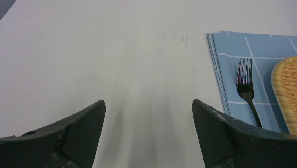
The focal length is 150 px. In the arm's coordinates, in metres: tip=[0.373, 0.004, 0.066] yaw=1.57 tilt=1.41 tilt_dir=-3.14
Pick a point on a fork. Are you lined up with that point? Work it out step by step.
Fork: at (245, 84)
Where the gripper would land if lowered straight down: (148, 120)
Offset right in the picture ≈ 0.143 m
Offset up in the picture ≈ 0.053 m
Picture right, in the arm's axes = (cos(yaw), sin(yaw)) = (cos(1.57), sin(1.57)) = (0.001, 1.000)
Picture up, in the arm's axes = (-sin(yaw), cos(yaw)) = (-1.000, 0.001)
Move = offset right · picture right + offset up · picture up = 0.143 · (0.001, 1.000) + 0.053 · (-1.000, 0.001) = (-0.053, 0.143) m
Goal = tip + move = (0.373, 0.004) + (-0.053, 0.143) = (0.320, 0.147) m
Length of the move = √((-0.053)² + 0.143²) = 0.153 m
Lined up (within 0.02 m)? 0.153 ≥ 0.02, so no
